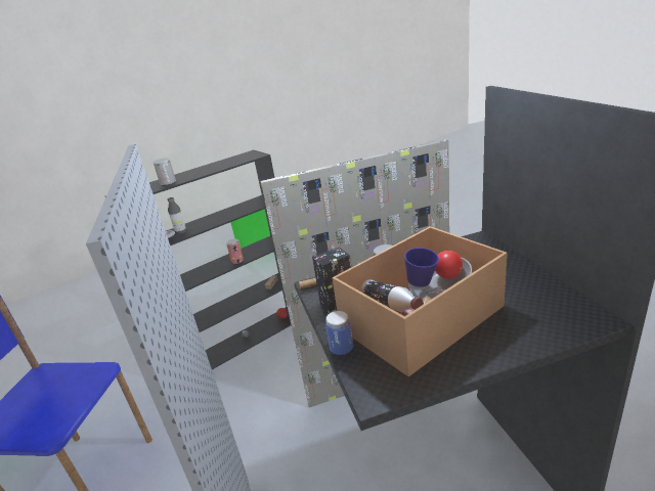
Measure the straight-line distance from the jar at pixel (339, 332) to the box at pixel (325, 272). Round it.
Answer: 20 cm.
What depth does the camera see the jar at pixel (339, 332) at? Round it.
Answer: 112 cm.
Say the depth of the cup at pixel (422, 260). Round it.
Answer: 122 cm.
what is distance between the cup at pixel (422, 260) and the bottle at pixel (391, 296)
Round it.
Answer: 17 cm.
